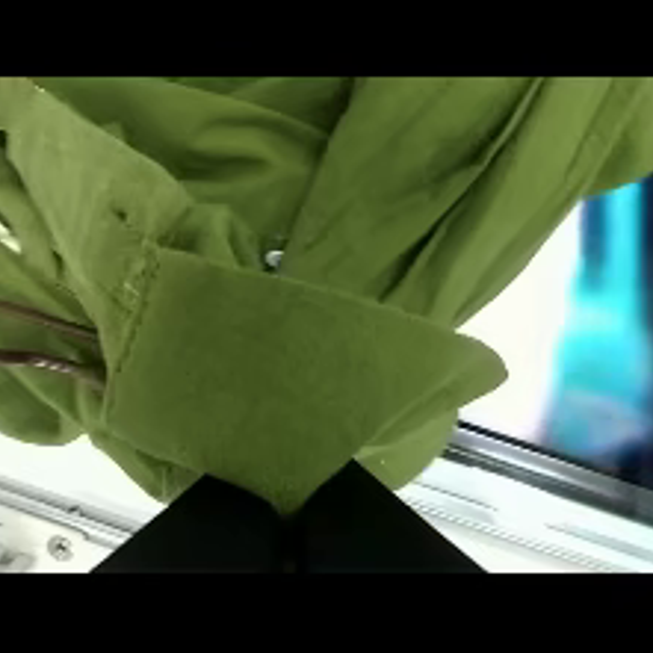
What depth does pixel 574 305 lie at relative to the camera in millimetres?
374

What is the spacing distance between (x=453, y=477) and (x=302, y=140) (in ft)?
0.716

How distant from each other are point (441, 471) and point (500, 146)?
0.644ft

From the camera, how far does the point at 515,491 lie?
0.412m

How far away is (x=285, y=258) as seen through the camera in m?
0.326

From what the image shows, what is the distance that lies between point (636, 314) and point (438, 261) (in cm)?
12.0

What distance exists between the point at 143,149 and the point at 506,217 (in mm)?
188

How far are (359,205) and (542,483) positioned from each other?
8.11 inches

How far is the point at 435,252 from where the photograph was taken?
0.330 metres

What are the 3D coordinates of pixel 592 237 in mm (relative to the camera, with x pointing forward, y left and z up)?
(362, -136, 45)

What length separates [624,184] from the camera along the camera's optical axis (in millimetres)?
347

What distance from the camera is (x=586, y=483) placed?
403 mm

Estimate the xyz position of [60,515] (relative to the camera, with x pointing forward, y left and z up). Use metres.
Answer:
(0.469, 0.190, -0.135)

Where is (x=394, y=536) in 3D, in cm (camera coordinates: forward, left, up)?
(15.3, -1.5, -4.8)

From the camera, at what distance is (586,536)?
0.413m

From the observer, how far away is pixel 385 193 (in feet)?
1.058

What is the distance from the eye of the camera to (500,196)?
0.315 meters

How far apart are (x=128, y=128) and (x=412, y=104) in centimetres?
14.9
